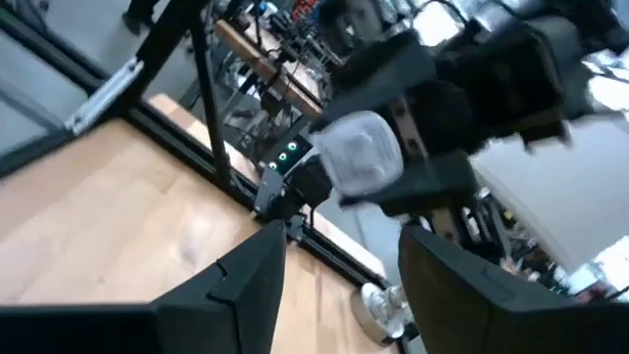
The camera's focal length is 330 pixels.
The surface at column 300, row 125 sits 87.1 inches from the camera.
The surface at column 442, row 90 sits 7.5 inches from the camera.
The depth of the surface at column 293, row 270 is 25.2 inches.
The depth of the surface at column 179, row 296 is 2.4 inches.
